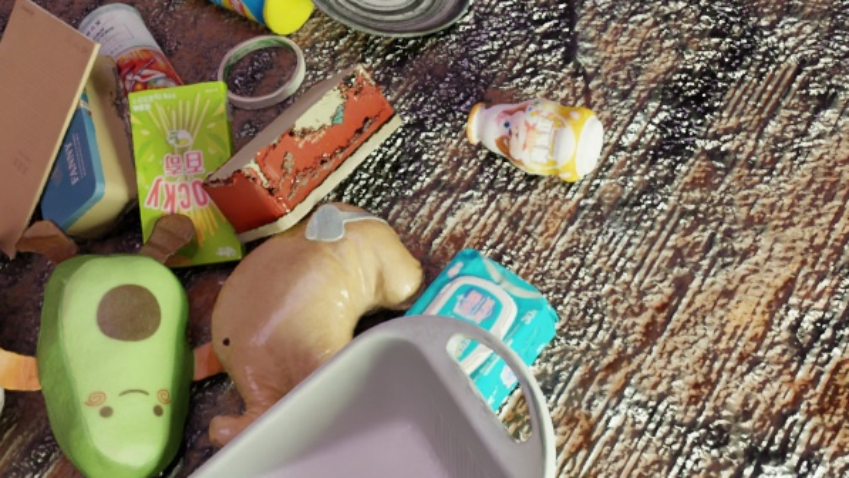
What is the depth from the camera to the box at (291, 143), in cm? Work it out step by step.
Opposite edges: (229, 222), (380, 87)
Physical size parallel to the image plane ≈ 17.1 cm
Size in pixels = √((380 - 229)² + (222 - 87)²) = 203 px
Focal length ≈ 1300 px
Depth = focal length · physical size / size in pixels = 1300 · 17.1 / 203 = 109.5 cm
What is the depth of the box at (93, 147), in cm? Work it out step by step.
Opposite edges: (114, 64), (55, 225)
Physical size parallel to the image plane ≈ 15.6 cm
Size in pixels = √((114 - 55)² + (225 - 64)²) = 171 px
Depth = focal length · physical size / size in pixels = 1300 · 15.6 / 171 = 118.6 cm
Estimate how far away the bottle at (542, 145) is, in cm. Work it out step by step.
Opposite edges: (468, 118), (601, 150)
Physical size parallel to the image plane ≈ 11.6 cm
Size in pixels = √((601 - 468)² + (150 - 118)²) = 137 px
Depth = focal length · physical size / size in pixels = 1300 · 11.6 / 137 = 110.1 cm
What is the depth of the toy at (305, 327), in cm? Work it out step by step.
Opposite edges: (209, 428), (422, 265)
Physical size parallel to the image plane ≈ 21.2 cm
Size in pixels = √((422 - 209)² + (428 - 265)²) = 268 px
Depth = focal length · physical size / size in pixels = 1300 · 21.2 / 268 = 102.8 cm
